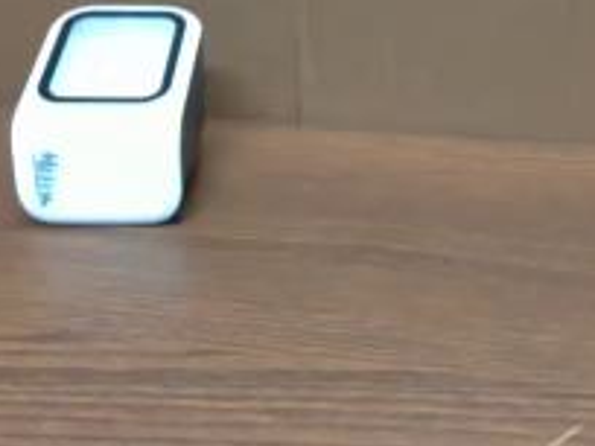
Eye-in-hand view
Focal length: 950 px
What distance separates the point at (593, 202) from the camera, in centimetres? 54.2 centimetres
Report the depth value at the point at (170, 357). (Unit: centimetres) 43.4 centimetres
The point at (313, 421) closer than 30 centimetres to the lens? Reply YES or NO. NO
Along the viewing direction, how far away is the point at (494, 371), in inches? 16.2 inches
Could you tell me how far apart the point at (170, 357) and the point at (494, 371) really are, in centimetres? 14.3 centimetres
